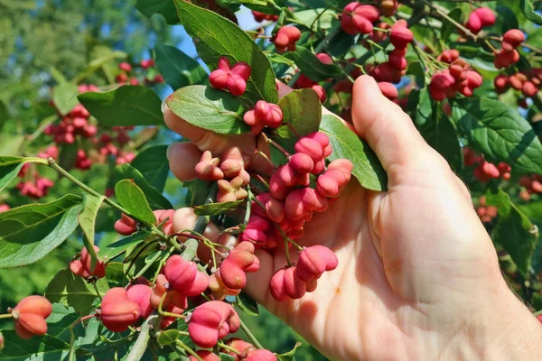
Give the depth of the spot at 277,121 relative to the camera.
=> 0.287 metres.
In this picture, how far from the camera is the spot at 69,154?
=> 0.544 metres.
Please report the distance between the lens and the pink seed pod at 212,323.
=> 0.252 metres.
